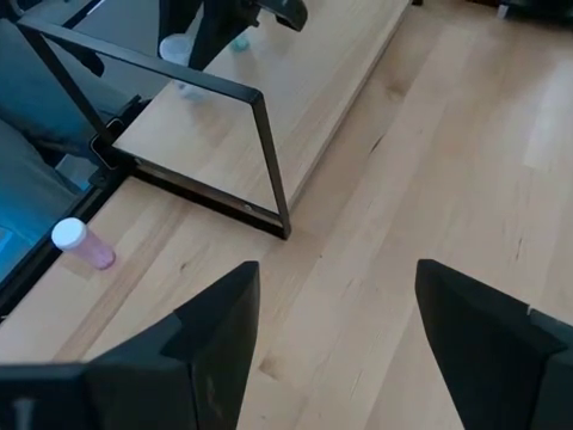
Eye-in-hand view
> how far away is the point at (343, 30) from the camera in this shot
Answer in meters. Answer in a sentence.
The camera sees the point at (343, 30) at a depth of 0.449 meters.
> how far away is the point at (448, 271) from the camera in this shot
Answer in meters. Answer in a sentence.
The camera sees the point at (448, 271) at a depth of 0.094 meters.
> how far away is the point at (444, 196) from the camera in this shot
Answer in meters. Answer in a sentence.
The camera sees the point at (444, 196) at a depth of 0.375 meters.
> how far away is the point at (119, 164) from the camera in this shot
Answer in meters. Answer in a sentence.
The camera sees the point at (119, 164) at a depth of 0.427 meters.
